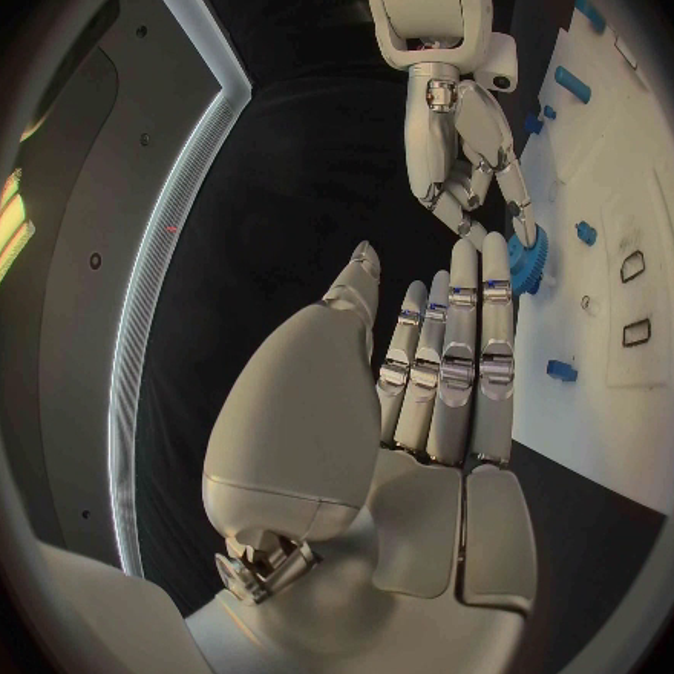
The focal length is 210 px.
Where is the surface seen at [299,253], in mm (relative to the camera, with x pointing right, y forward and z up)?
(-134, 708, 234)

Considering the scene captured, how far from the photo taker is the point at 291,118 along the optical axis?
2.935ft

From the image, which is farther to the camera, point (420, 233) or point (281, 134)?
point (281, 134)

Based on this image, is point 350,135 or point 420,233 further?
point 350,135

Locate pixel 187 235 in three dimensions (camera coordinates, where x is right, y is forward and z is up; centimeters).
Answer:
(-82.2, 92.7, 43.2)

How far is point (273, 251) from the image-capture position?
2.420 ft

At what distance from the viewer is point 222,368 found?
0.708 metres

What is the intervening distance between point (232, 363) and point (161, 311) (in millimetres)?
598

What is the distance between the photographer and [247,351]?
694 millimetres

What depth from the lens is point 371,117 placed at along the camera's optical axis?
753 mm

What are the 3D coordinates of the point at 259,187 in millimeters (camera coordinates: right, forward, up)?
(-362, 832, 542)

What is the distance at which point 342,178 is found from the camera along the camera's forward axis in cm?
72.3

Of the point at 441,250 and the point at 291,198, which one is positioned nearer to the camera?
the point at 441,250

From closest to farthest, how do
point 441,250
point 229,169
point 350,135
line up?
point 441,250 → point 350,135 → point 229,169

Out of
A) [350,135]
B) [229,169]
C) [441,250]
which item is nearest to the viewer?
[441,250]

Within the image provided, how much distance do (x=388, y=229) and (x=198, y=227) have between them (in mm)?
955

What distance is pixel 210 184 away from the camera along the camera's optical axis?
0.967 meters

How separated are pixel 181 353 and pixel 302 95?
1.311 metres

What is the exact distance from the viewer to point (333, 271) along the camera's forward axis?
0.665 m

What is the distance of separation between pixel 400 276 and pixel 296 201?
1.570 ft

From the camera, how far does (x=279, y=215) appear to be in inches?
30.12

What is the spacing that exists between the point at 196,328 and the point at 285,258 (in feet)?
1.500

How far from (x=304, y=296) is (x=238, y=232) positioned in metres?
0.432
